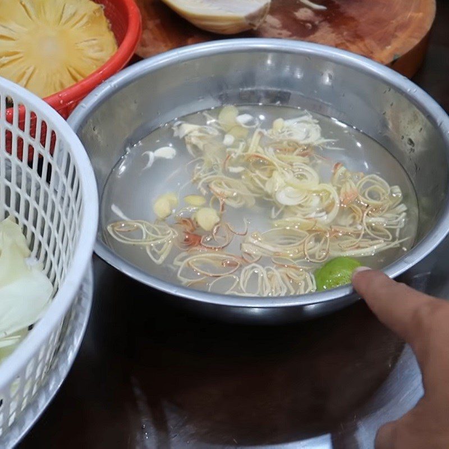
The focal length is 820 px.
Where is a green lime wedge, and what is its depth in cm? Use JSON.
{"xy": [335, 273], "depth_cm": 60.8}
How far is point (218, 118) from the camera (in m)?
0.767
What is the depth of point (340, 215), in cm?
69.4
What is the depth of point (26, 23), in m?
0.758
